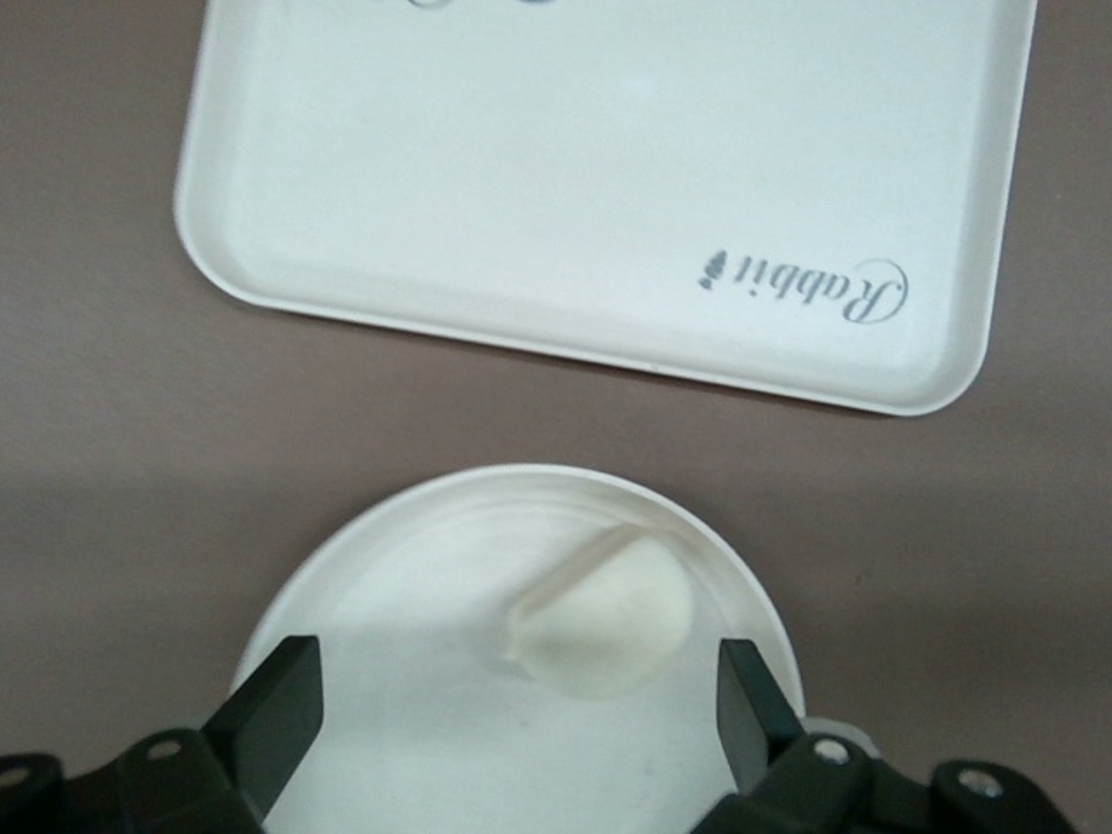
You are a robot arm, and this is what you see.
To grasp the bun at 598,612, what opening width is needed?
(a) 20.6 centimeters (b) 6.7 centimeters (c) 11.7 centimeters
b
